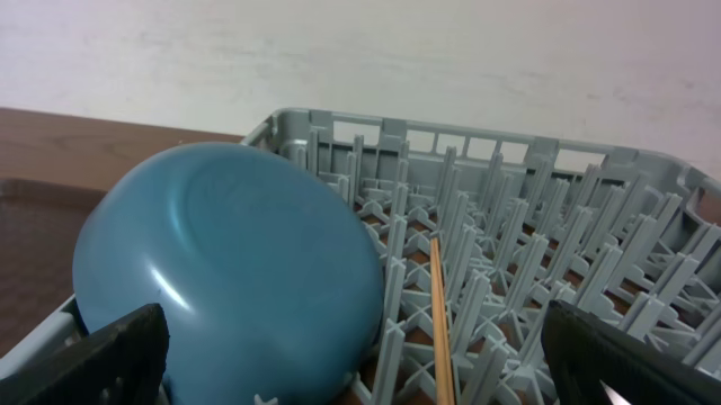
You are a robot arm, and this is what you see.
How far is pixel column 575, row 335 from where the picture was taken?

About 8.1 cm from the camera.

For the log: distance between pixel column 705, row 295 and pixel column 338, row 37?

52.6 cm

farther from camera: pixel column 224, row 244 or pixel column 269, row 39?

The more distant is pixel column 269, row 39.

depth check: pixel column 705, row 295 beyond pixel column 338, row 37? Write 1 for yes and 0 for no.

0

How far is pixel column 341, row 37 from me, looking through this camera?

Estimated at 53.5 cm.

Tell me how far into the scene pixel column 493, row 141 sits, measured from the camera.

50.3 cm, roughly.

